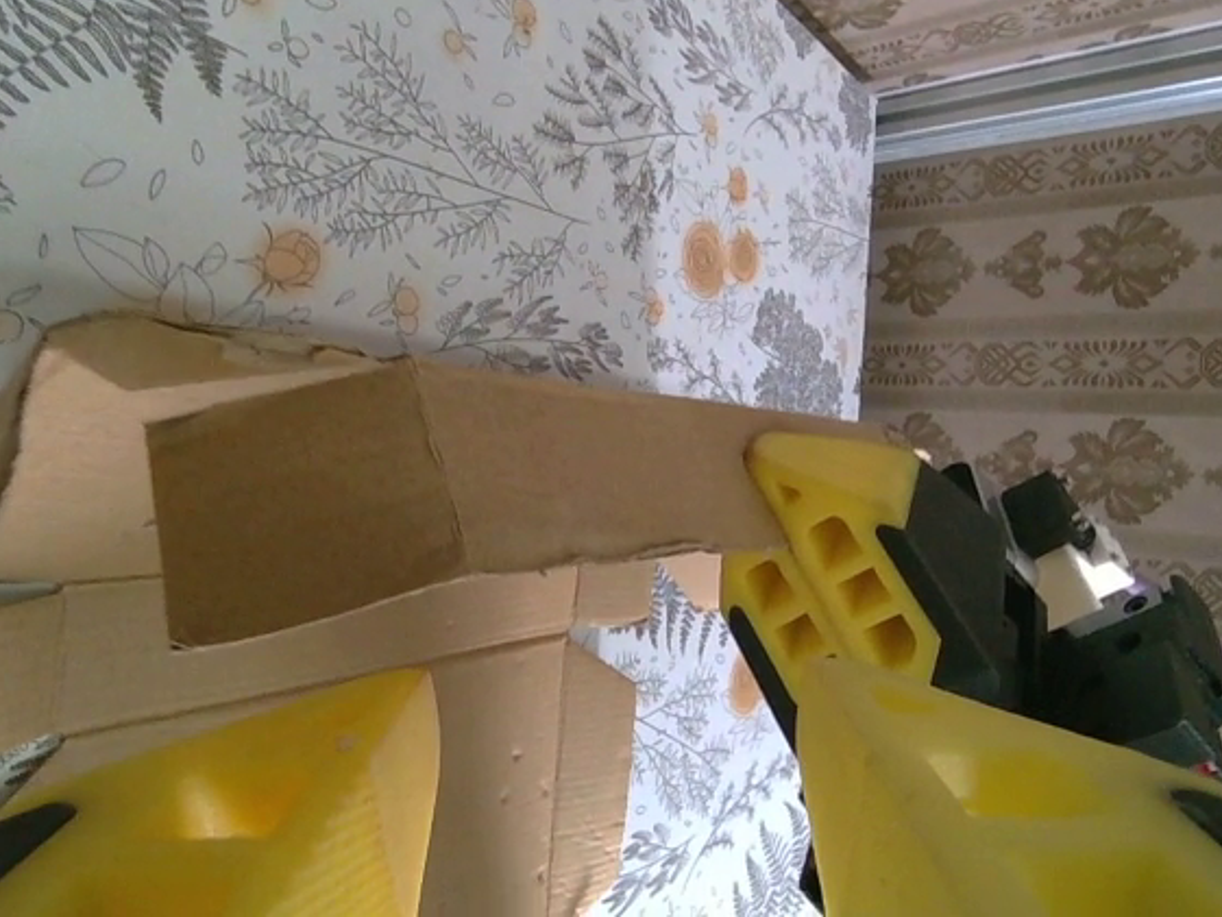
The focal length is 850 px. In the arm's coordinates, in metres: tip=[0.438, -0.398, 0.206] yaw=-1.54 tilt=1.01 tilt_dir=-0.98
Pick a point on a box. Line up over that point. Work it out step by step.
Box: pixel (264, 519)
Going straight down, the gripper lands at: (45, 563)
Offset right in the picture ≈ -0.012 m (measured in the arm's xy plane; from this camera angle, the point appears right of the landing spot)
Offset up in the picture ≈ 0.018 m
Picture right, in the arm's axes = (cos(yaw), sin(yaw)) = (cos(-1.54), sin(-1.54)) = (0.031, -1.000)
Picture up, in the arm's axes = (-sin(yaw), cos(yaw)) = (1.000, 0.031)
Move = offset right · picture right + offset up · picture up = -0.012 · (0.031, -1.000) + 0.018 · (1.000, 0.031) = (0.018, 0.013) m
Target = tip + move = (0.438, -0.398) + (0.018, 0.013) = (0.456, -0.385) m
Distance to move = √(0.018² + 0.013²) = 0.022 m
Lined up already (within 0.02 m)? 0.022 ≥ 0.02, so no
